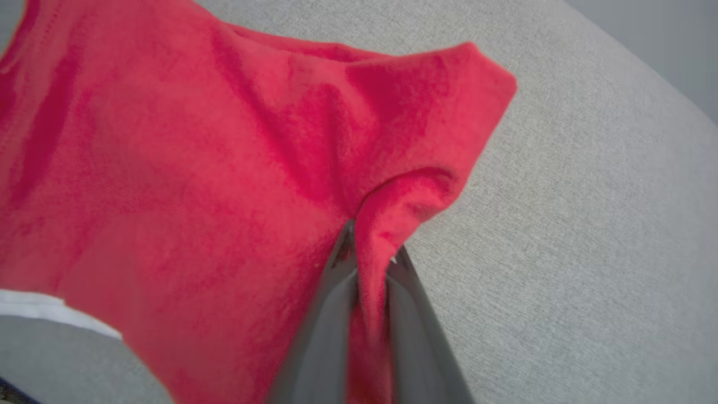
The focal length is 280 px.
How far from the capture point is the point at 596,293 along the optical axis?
17.4 cm

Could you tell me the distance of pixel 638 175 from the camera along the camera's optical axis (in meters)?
0.21

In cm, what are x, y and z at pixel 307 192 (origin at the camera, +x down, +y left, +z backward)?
(-0.4, 2.2, -11.8)

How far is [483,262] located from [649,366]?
0.14m

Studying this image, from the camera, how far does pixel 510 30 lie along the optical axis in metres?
0.22

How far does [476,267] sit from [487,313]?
0.087 ft

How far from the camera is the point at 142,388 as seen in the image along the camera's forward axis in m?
0.13

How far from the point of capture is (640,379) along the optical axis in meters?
0.17

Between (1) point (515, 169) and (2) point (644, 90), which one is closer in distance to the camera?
(1) point (515, 169)

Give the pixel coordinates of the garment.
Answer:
[224, 169]

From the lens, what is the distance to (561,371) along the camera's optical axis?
0.16m

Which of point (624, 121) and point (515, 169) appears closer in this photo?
point (515, 169)

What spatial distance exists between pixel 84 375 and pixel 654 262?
0.36 metres

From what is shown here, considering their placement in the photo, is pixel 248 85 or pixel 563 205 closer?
pixel 248 85

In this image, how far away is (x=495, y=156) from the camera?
17.9 cm

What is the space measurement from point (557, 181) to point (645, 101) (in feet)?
0.54

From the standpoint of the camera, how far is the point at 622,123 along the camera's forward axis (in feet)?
0.73

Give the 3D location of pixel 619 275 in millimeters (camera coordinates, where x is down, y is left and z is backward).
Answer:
(51, -179, -182)
